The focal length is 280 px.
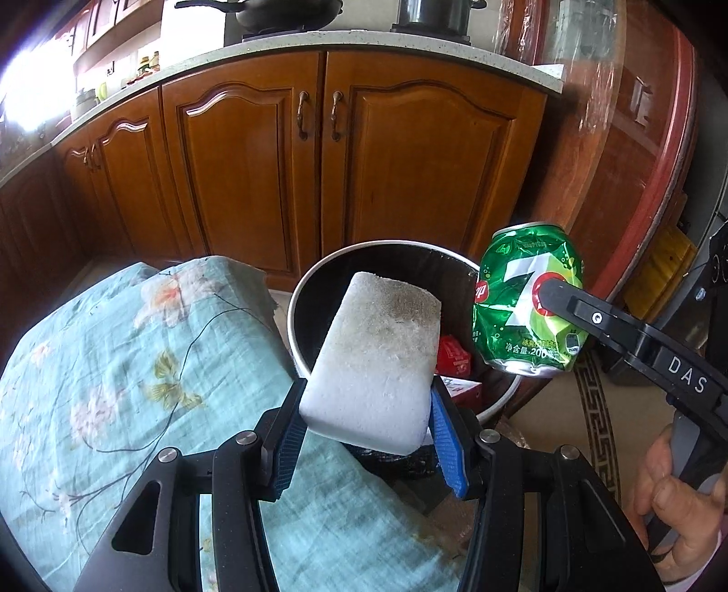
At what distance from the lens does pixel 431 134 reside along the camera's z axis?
452 millimetres

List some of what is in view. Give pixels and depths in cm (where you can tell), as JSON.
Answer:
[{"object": "dirty white sponge block", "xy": [378, 355], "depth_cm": 11.9}, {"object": "black liner", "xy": [318, 273], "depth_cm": 24.2}, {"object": "can", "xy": [527, 301], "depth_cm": 12.9}, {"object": "teal floral cloth", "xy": [114, 355]}, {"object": "round red-edged table", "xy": [636, 159]}]

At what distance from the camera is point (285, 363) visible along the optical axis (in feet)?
0.679

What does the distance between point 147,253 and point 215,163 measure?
0.477m

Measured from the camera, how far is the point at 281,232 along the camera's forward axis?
0.655 m

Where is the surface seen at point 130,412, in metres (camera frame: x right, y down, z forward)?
(-0.172, 0.071, 0.146)

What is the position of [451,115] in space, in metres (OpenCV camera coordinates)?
(0.156, -0.366, 0.417)

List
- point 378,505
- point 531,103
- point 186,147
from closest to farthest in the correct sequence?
point 378,505 < point 531,103 < point 186,147

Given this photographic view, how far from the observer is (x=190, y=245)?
71.2 cm

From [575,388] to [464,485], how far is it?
0.993m

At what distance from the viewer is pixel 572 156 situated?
1.312ft

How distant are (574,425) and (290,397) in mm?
930

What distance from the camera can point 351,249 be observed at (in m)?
0.261

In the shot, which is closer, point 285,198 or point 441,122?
point 441,122

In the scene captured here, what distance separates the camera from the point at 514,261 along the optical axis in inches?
5.36

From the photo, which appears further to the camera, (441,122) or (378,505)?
(441,122)

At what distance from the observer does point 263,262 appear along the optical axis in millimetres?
728

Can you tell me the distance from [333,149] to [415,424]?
1.796 feet
